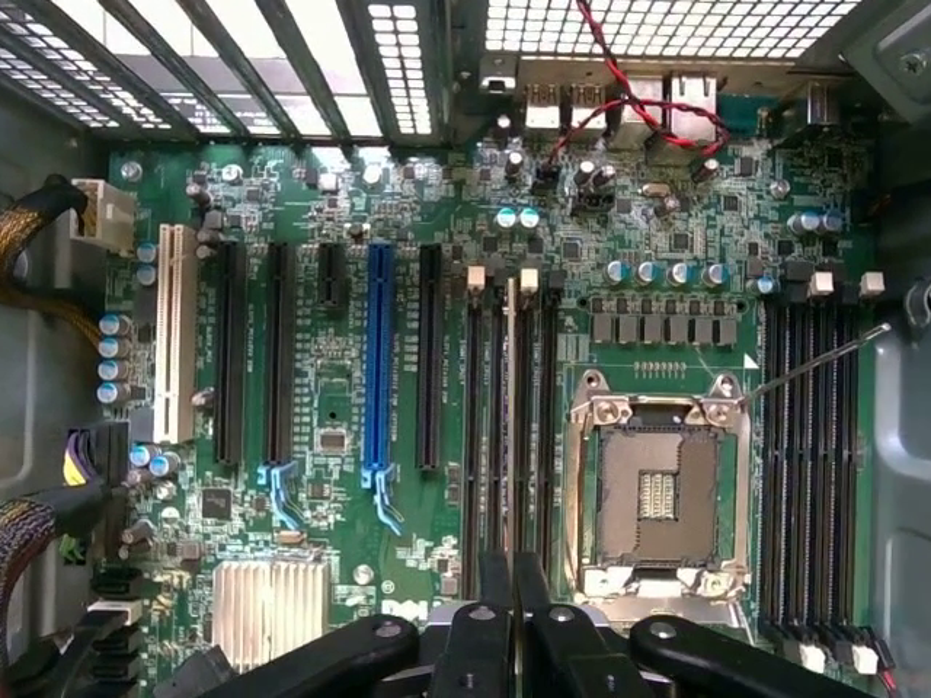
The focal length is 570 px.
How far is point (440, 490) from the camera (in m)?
0.237
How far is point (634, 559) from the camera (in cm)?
23.6
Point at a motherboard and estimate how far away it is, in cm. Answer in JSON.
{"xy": [386, 367], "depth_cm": 23.3}
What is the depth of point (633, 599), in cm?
23.1
